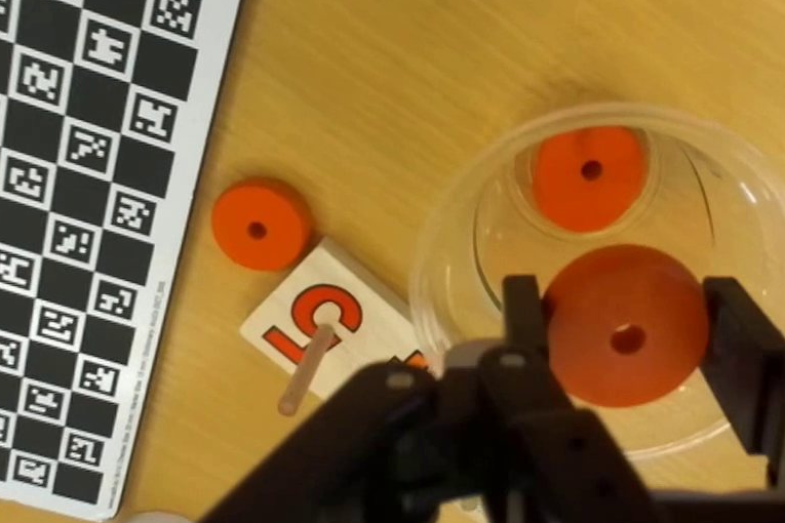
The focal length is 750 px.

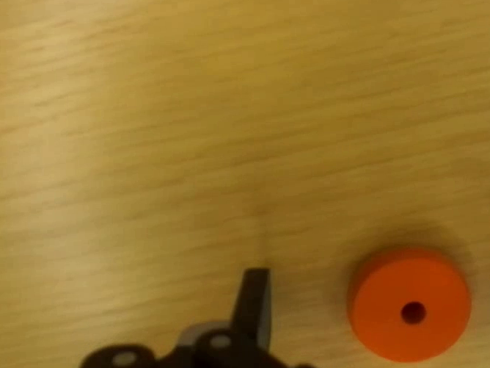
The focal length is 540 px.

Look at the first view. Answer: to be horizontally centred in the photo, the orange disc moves right.
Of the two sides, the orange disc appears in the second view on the right.
